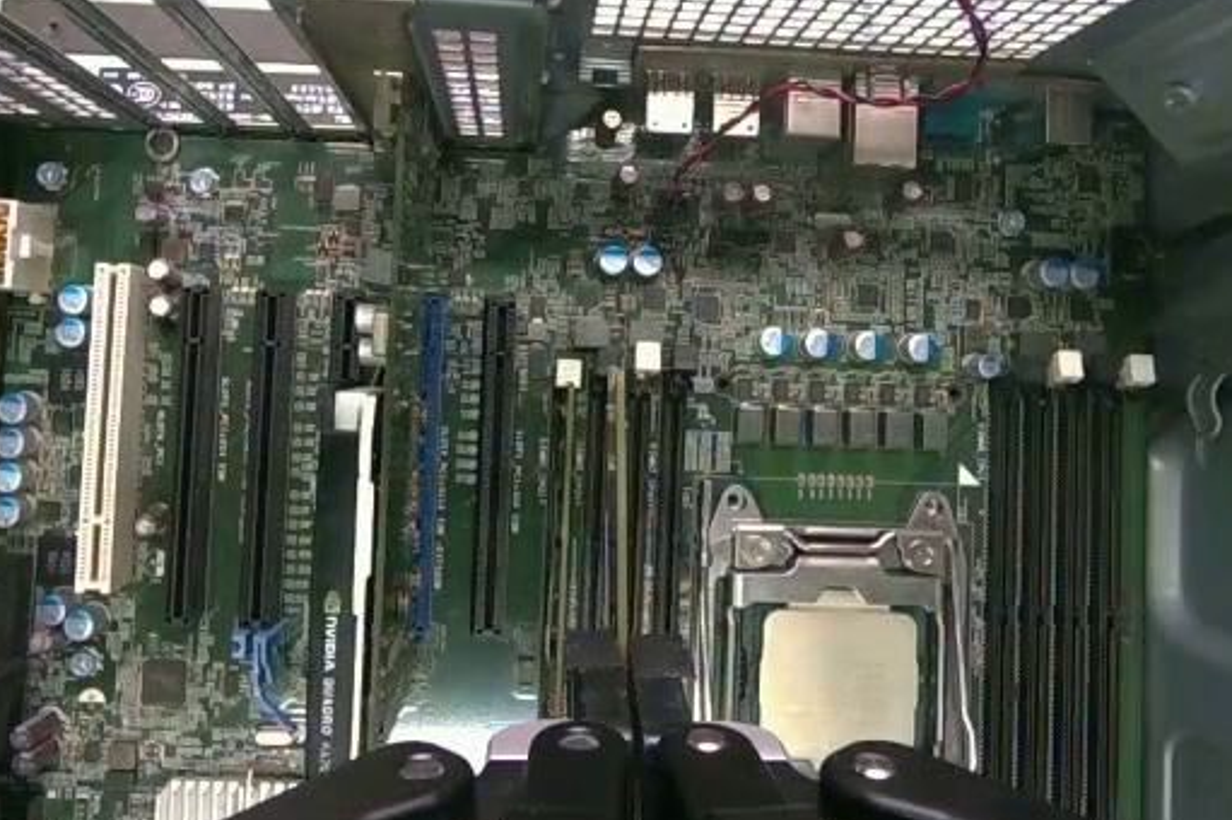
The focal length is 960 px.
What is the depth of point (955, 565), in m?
0.266
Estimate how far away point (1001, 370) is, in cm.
26.7
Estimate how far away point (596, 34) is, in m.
0.233
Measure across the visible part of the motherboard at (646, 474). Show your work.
Physical span: about 31.4 cm
Opposite edges: (5, 504), (1141, 451)
Span in the image = sqrt((1141 - 5)^2 + (504 - 451)^2) = 1137 px
